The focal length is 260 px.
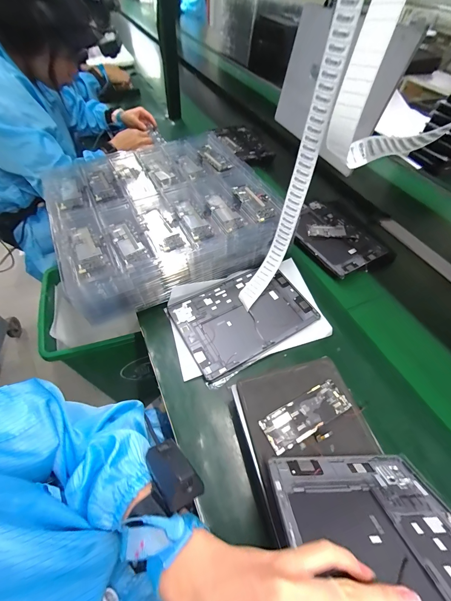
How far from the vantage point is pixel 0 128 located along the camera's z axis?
59.3 cm

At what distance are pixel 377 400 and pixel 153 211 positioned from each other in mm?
534

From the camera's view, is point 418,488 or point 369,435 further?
point 369,435

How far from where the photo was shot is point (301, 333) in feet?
1.60

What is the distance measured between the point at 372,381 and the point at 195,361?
0.31 m

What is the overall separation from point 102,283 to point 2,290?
1359 millimetres

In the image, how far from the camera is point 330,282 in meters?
0.58

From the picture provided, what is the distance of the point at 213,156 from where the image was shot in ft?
2.16

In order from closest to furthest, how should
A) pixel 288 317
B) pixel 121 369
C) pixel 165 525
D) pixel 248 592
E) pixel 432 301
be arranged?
pixel 248 592 → pixel 165 525 → pixel 288 317 → pixel 121 369 → pixel 432 301

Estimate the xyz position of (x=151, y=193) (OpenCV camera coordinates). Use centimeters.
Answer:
(-15.7, -22.7, 55.0)

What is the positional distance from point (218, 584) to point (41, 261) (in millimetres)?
945

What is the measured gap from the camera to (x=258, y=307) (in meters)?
0.52

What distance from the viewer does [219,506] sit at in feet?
1.14

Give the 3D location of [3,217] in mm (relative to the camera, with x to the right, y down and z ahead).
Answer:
(-672, -250, 788)

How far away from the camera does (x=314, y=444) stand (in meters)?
0.33

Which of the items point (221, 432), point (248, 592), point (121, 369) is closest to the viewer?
point (248, 592)

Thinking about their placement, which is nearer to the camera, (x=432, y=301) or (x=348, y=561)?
(x=348, y=561)

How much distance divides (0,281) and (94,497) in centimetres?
154.5

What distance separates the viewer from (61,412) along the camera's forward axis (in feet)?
1.02

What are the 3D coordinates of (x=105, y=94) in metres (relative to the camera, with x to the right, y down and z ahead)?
(-0.485, -0.832, 1.051)

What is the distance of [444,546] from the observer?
22.6 cm

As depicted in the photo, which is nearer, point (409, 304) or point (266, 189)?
point (266, 189)

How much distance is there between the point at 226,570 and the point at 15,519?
16.8 centimetres
